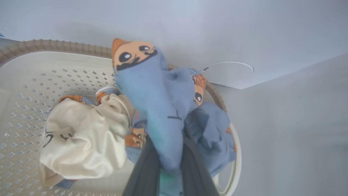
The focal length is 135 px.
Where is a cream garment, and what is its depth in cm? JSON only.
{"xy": [86, 141], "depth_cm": 15.5}
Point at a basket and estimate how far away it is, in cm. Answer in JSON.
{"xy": [32, 81], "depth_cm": 15.9}
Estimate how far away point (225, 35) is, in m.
0.168
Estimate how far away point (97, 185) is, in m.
0.219
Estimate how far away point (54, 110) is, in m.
0.177
